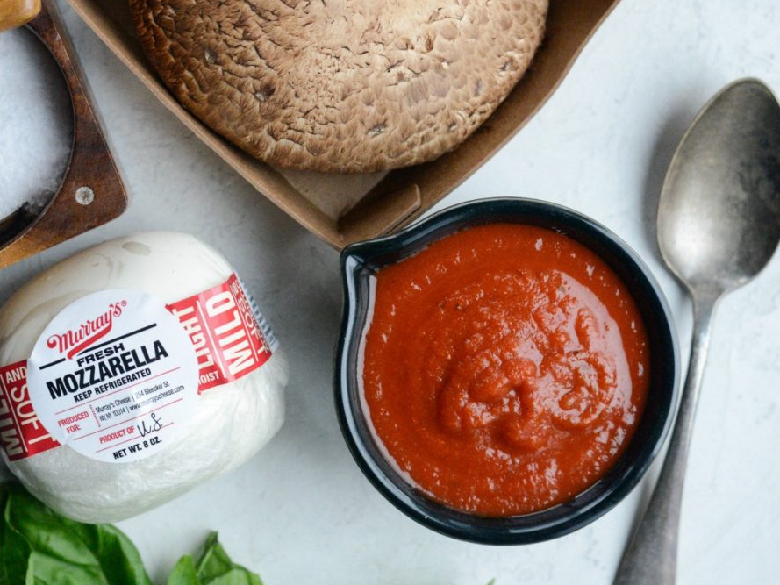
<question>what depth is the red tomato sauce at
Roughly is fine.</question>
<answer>467 mm</answer>
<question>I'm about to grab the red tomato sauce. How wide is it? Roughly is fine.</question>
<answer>77 mm</answer>
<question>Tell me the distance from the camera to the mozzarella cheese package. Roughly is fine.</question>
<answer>472 mm</answer>
